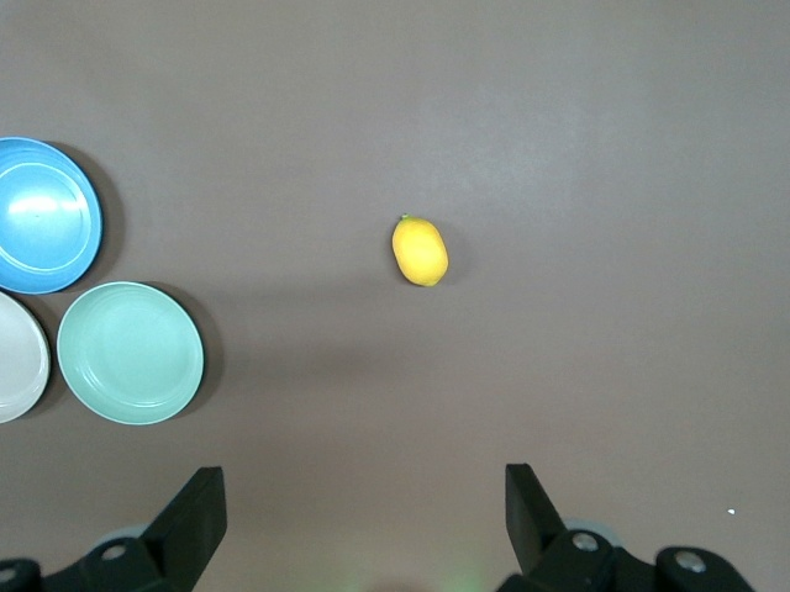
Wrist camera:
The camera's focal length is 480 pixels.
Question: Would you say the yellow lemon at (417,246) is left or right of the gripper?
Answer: right

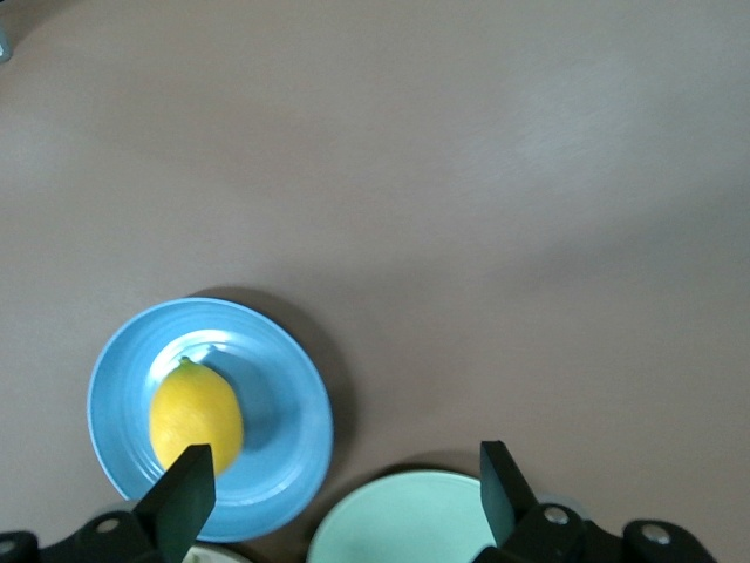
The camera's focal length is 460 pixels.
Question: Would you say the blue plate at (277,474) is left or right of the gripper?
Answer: left

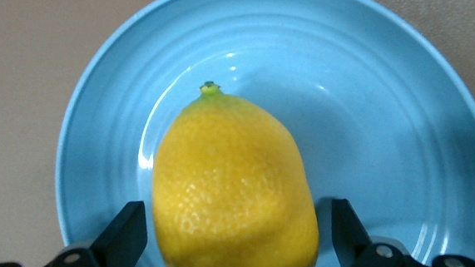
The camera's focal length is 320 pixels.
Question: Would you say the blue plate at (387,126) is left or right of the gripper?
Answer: right

